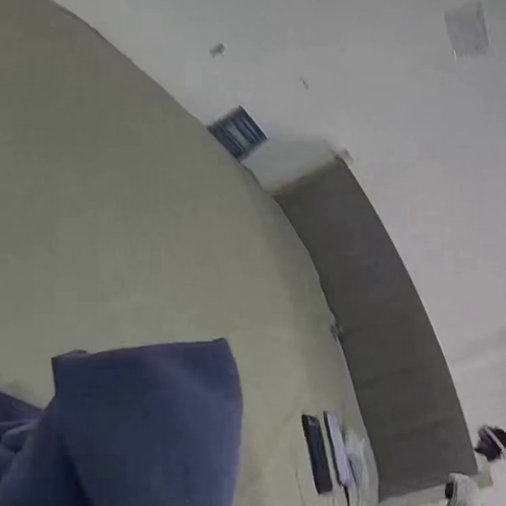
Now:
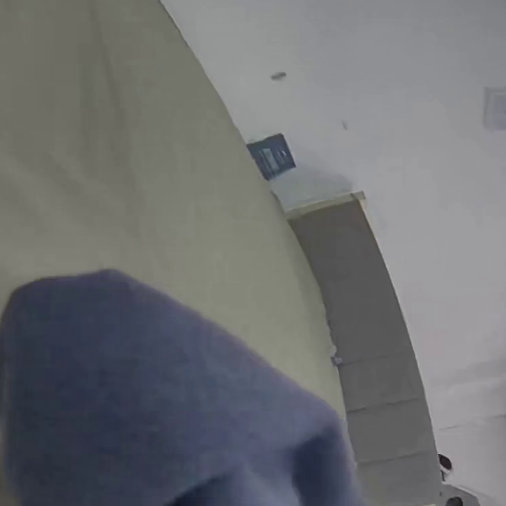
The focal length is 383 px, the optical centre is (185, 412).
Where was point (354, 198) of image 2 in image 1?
[338, 159]
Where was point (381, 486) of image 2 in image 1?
[412, 458]
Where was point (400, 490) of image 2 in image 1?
[429, 468]
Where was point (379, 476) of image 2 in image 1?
[408, 448]
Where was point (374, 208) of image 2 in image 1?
[361, 166]
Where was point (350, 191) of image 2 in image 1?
[333, 152]
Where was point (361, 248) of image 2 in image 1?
[350, 208]
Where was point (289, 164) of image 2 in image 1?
[259, 137]
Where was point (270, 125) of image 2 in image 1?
[227, 102]
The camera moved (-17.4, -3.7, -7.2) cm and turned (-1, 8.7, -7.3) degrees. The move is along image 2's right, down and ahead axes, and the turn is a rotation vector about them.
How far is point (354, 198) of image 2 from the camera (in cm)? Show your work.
In image 1: (338, 159)
Lens distortion: too large to triangulate
Depth ≈ 125.0 cm
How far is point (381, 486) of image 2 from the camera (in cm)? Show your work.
In image 1: (412, 458)
Lens distortion: too large to triangulate
Depth ≈ 105.6 cm
